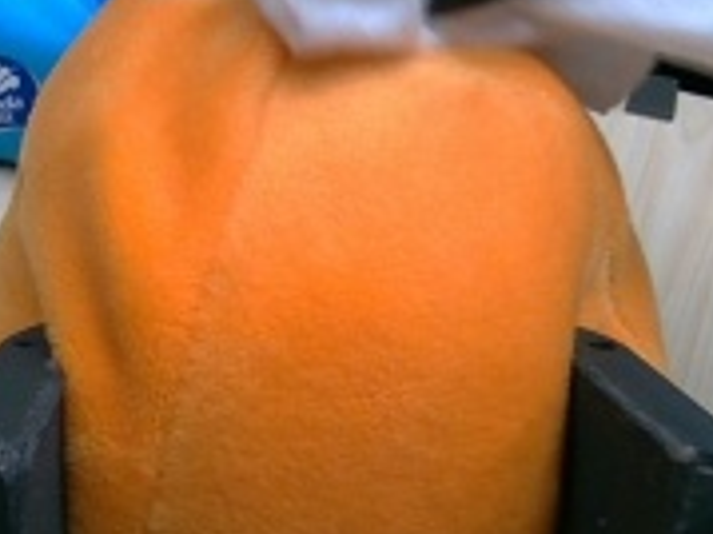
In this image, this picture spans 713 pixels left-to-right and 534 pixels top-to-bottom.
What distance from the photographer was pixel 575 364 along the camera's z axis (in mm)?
91

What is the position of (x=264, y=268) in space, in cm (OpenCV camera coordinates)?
(-0.9, 0.0, 7.9)

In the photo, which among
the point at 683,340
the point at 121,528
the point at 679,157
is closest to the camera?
the point at 121,528

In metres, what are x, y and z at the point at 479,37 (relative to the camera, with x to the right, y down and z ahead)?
(0.012, -0.023, 0.091)

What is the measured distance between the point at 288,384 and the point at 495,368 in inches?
0.76

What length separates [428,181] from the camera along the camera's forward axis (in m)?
0.08

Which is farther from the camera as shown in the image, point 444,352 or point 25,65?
point 25,65

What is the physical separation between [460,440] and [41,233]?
46 millimetres

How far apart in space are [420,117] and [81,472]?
47 mm

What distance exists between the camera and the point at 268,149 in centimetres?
8.3

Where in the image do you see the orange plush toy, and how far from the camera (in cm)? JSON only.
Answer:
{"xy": [320, 424], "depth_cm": 7.7}

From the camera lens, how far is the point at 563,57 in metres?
0.11

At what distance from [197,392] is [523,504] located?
33 mm

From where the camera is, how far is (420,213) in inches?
3.26

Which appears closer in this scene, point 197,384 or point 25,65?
point 197,384

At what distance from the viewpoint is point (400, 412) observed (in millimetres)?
79

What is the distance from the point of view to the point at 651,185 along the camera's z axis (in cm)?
36.6

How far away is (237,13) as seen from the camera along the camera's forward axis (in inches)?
3.65
